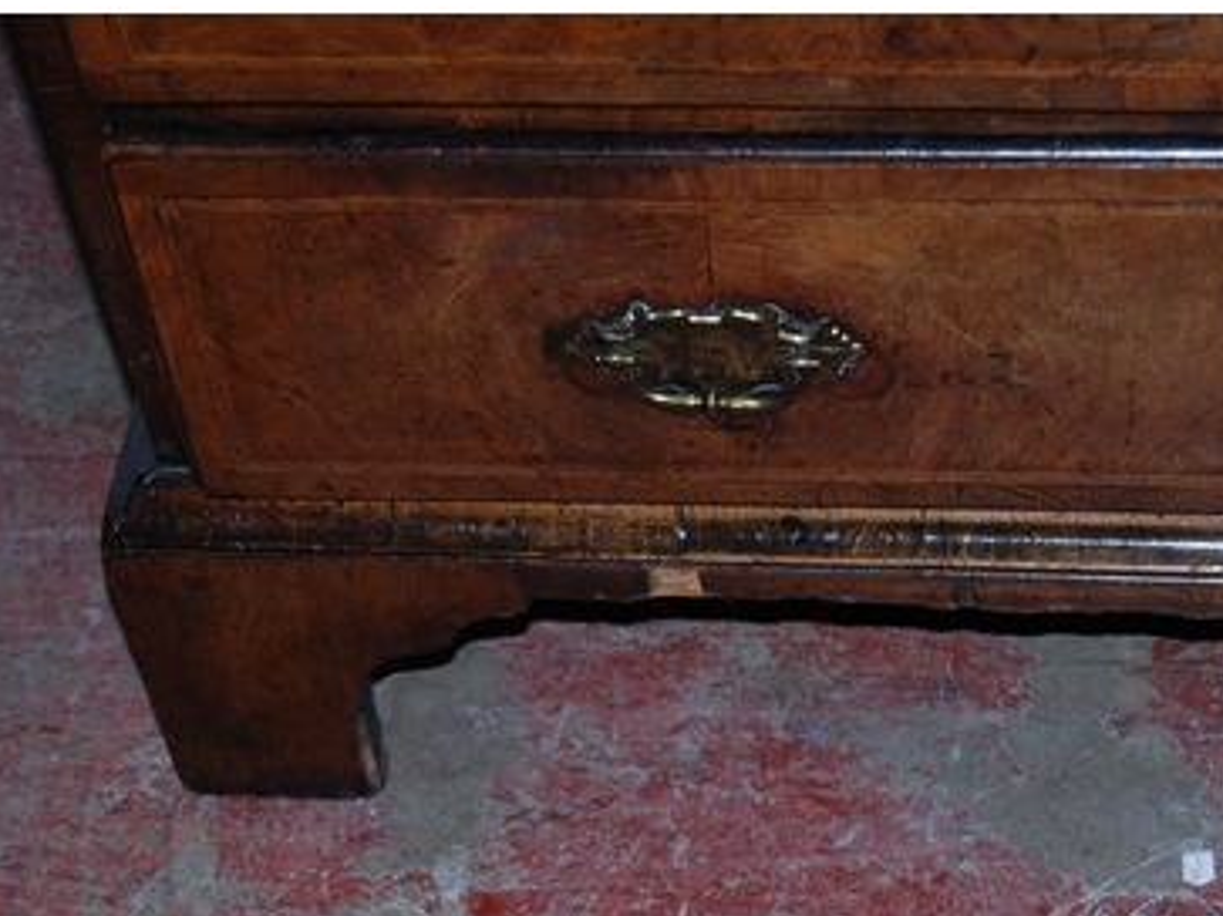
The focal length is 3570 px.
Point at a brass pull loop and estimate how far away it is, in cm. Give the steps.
Pixel: (712, 355)
Edges: (560, 351), (864, 355)
Size in the image = sqrt((864 - 560)^2 + (355 - 351)^2) = 304 px
True size: about 13.0 cm
Depth = focal length * true size / size in the image = 3570 * 13.0 / 304 = 152.7 cm
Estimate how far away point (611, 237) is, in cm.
148.8
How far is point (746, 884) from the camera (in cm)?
174.7
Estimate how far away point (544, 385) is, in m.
1.553
